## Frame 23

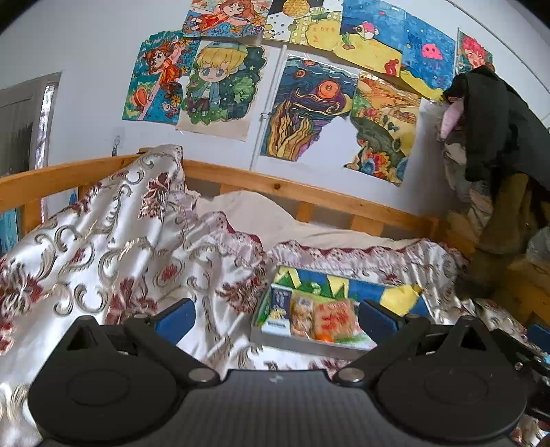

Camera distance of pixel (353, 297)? 0.568 m
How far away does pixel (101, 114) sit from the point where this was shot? 0.752 m
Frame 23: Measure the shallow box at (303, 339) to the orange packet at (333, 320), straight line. 0.086 m
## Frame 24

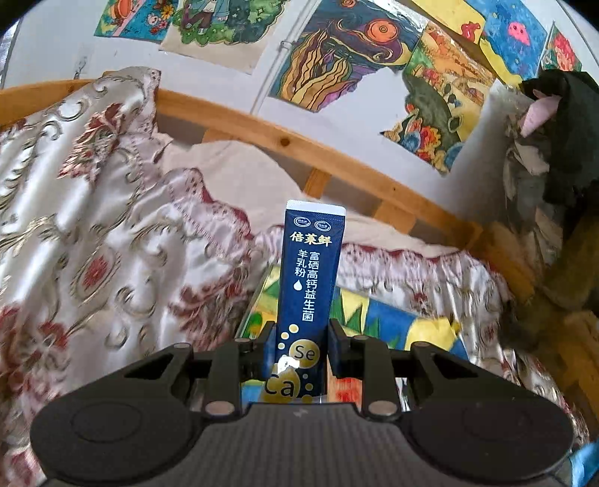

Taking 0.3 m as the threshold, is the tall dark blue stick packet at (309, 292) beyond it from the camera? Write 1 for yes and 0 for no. 0
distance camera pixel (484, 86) 0.539 m
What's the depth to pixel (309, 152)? 0.587 m
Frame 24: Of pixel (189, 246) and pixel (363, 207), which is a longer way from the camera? pixel (363, 207)
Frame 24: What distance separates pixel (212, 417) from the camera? 0.055 m
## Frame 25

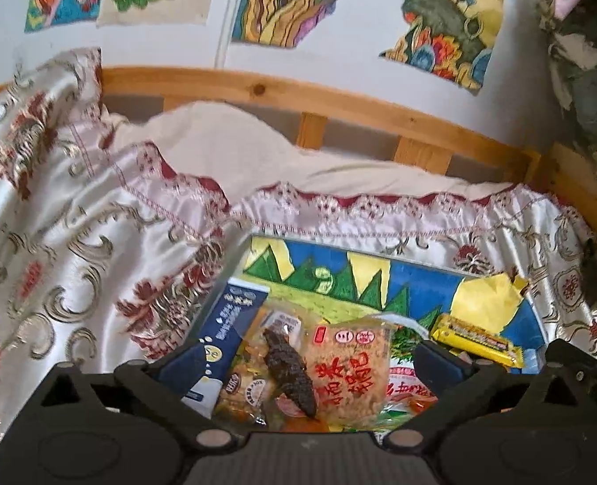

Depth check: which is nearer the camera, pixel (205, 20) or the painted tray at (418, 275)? the painted tray at (418, 275)
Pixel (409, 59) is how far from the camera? 0.555 m
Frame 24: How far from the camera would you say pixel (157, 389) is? 0.062 m
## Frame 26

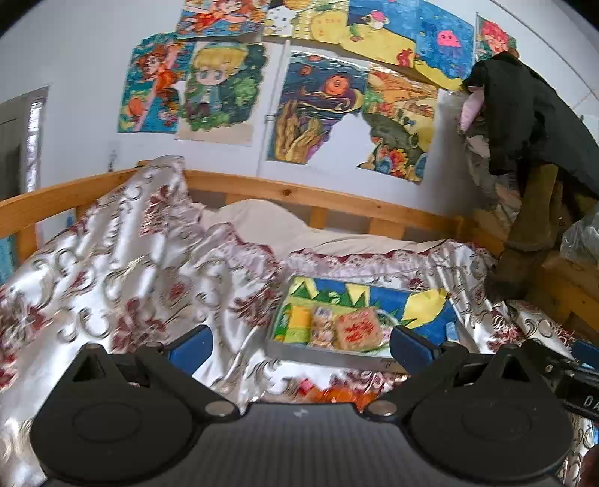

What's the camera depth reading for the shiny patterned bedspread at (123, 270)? 0.385 m
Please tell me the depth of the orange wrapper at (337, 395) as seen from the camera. 0.301 m
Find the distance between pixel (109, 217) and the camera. 0.421 m
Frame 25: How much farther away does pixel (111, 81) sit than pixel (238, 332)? 0.245 m
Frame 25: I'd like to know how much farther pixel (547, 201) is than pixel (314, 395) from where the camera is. 0.240 m
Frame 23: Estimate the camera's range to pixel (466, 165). 0.507 m
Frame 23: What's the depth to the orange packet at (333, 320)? 0.429 m
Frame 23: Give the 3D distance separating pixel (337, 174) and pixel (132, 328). 0.849 m
